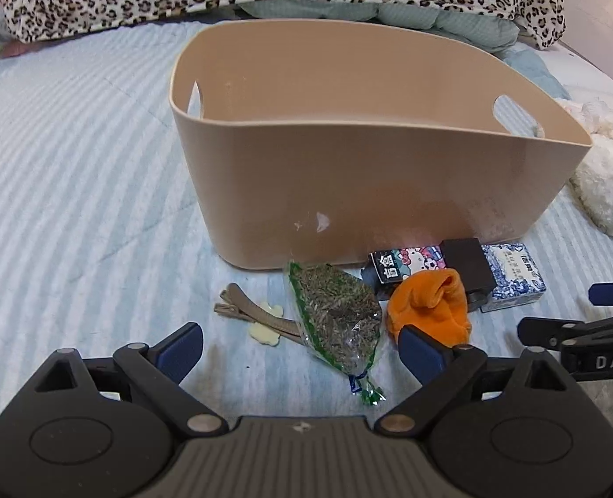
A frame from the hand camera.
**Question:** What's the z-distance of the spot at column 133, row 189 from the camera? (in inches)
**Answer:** 9.3 inches.

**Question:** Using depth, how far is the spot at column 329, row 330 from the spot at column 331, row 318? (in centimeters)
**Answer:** 0.6 centimeters.

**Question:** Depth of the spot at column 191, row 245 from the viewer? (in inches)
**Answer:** 8.4 inches.

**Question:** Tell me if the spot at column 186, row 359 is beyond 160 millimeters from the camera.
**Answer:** No.

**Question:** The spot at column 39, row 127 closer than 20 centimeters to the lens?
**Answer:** No.

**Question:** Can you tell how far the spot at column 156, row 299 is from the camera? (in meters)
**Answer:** 0.186 meters.

